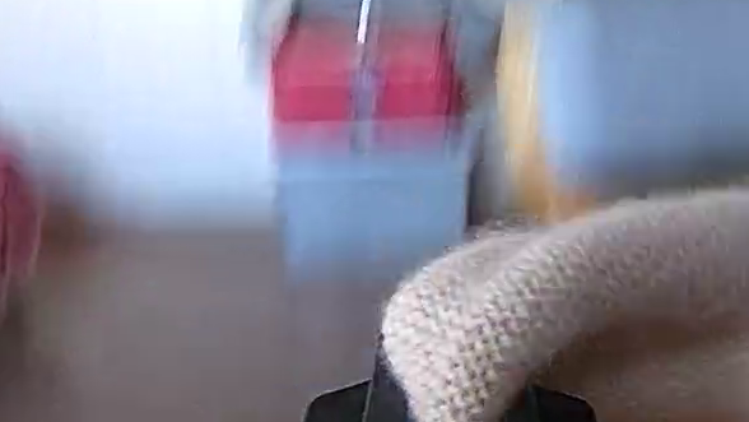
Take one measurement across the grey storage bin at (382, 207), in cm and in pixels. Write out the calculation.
Physical size ≈ 53.0 cm
Opposite edges: (278, 206), (468, 203)
Apparent size = sqrt((468 - 278)^2 + (206 - 203)^2) = 190 px
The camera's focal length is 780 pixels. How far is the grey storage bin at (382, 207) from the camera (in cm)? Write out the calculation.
Depth = focal length * physical size / apparent size = 780 * 53.0 / 190 = 217.6 cm
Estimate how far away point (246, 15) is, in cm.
215.8
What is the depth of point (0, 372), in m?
1.497
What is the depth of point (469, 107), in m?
2.508
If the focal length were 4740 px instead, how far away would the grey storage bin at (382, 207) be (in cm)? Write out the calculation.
Depth = focal length * physical size / apparent size = 4740 * 53.0 / 190 = 1322.2 cm
